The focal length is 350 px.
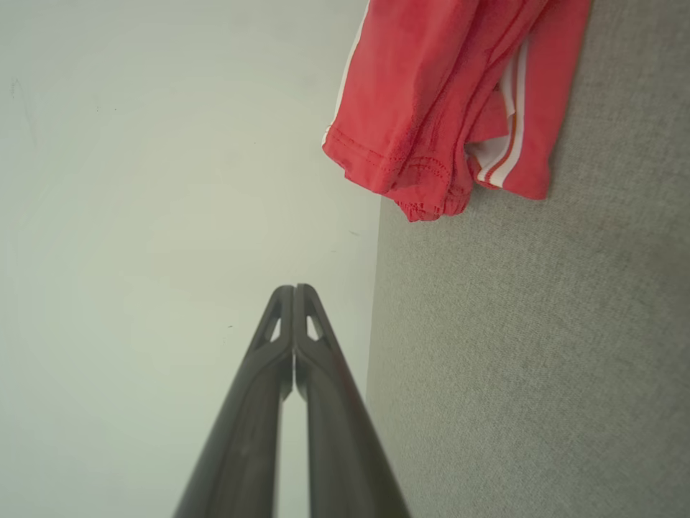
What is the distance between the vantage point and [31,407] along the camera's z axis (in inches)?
25.14

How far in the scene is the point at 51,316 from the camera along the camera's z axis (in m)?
0.610

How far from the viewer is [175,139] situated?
54.9 centimetres

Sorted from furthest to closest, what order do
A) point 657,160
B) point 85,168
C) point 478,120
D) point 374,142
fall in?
point 85,168
point 374,142
point 478,120
point 657,160

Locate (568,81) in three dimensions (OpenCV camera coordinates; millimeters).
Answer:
(100, -79, 173)

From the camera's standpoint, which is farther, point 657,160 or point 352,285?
point 352,285

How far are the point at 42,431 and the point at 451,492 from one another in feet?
2.768

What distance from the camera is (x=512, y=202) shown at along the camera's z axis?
219mm

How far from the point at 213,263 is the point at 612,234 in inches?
22.72

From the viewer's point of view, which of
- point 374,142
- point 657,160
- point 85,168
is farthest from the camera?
point 85,168

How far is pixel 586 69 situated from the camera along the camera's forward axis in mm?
169

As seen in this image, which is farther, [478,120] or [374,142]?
[374,142]

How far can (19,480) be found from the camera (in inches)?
25.68

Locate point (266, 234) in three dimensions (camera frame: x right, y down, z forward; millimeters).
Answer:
(-138, -42, 611)

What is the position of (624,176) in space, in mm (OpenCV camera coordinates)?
(109, -32, 150)

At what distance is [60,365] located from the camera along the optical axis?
63.9 cm

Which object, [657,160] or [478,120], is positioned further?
[478,120]

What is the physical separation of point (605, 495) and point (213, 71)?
618 millimetres

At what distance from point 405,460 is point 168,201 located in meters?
0.522

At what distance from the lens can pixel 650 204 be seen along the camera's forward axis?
0.456 ft

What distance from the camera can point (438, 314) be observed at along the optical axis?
307mm

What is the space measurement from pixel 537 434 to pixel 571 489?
2.8 centimetres

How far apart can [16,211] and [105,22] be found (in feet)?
1.140
